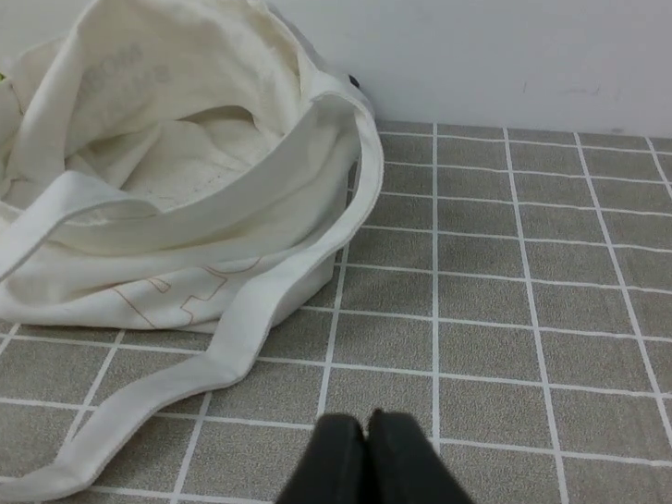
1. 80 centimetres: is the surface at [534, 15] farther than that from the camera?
No.
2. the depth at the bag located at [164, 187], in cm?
46.7 centimetres.
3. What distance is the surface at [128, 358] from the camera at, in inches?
14.0 inches.
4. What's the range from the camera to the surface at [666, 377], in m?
0.377 metres.
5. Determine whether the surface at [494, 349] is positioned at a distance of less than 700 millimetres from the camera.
Yes.
